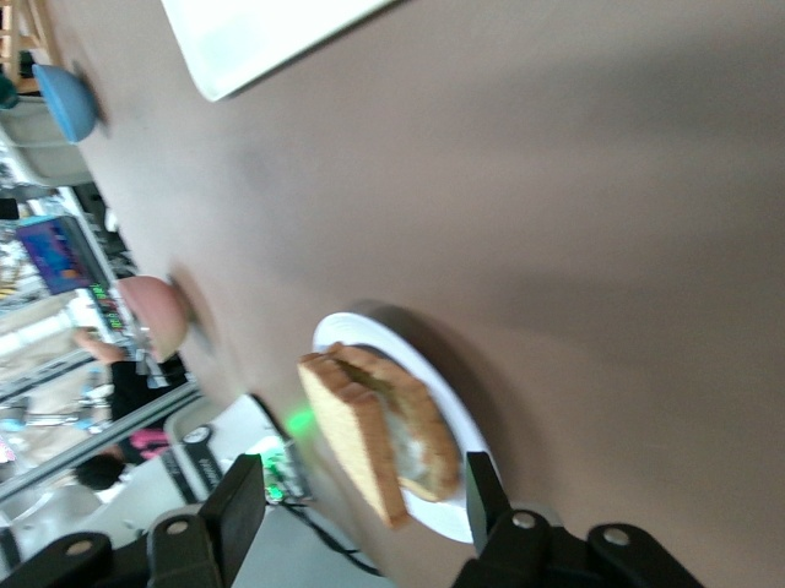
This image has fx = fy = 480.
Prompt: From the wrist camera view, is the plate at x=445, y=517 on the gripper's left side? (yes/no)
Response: No.

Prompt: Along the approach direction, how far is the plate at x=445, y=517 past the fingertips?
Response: About 22.5 cm.

